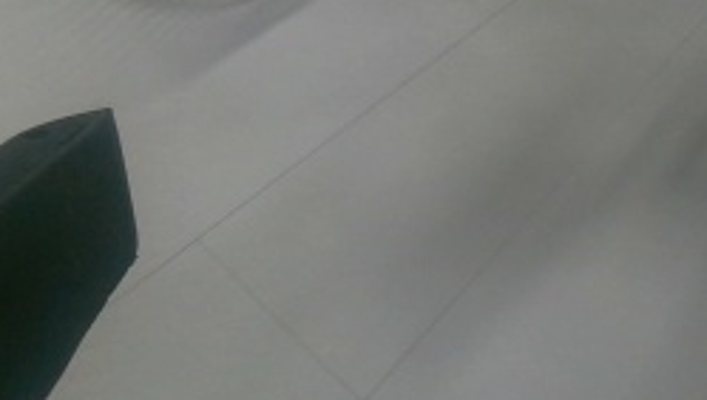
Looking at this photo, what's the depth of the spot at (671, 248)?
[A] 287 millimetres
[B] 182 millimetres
A
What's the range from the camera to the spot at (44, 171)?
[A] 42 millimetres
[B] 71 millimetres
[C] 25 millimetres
B
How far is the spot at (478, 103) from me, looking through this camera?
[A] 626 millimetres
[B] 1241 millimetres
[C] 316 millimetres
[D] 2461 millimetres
C
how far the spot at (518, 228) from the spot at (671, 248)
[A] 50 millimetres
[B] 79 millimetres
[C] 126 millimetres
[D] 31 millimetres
B
